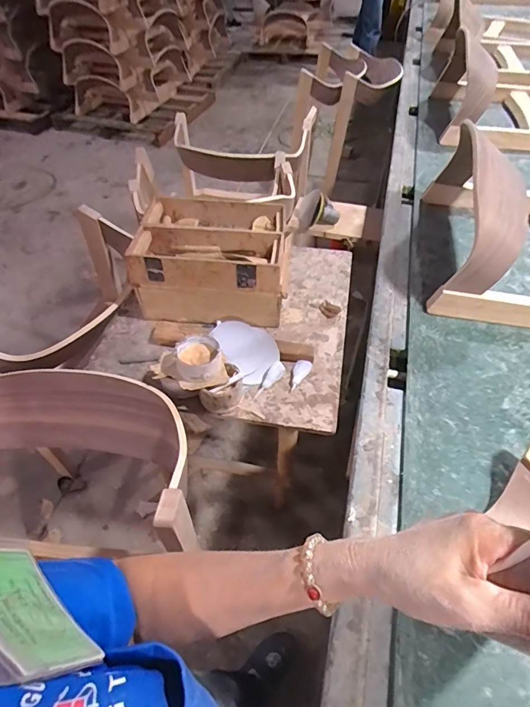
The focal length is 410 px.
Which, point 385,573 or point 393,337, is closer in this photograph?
point 385,573

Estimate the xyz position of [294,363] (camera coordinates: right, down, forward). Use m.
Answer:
(0.062, 0.021, 0.869)

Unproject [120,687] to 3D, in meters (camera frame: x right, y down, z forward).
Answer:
(-0.075, 0.173, 0.213)

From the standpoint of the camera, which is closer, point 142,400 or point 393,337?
point 142,400

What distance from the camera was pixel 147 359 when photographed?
851 millimetres

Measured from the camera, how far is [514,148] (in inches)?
56.10

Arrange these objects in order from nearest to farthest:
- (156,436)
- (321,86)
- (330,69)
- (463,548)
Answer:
(463,548) < (156,436) < (321,86) < (330,69)

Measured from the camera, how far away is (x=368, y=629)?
536 millimetres

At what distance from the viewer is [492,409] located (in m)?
0.75

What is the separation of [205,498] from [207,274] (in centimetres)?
85.8

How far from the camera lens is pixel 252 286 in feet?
2.72

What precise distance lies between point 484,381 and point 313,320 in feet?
1.21

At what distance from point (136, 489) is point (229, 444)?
34.7cm

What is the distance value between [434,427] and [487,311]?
0.32 metres

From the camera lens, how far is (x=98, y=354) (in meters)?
0.88

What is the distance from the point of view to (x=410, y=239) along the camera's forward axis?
3.581ft

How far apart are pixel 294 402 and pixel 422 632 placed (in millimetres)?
401

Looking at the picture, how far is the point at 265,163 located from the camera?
57.25 inches

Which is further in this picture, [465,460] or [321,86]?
[321,86]

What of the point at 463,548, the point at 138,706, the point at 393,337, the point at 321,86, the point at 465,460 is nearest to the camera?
the point at 138,706

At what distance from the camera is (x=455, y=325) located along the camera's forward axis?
2.907ft

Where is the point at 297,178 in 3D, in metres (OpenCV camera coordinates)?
(0.126, -0.673, 1.578)

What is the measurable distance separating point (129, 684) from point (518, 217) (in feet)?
3.17
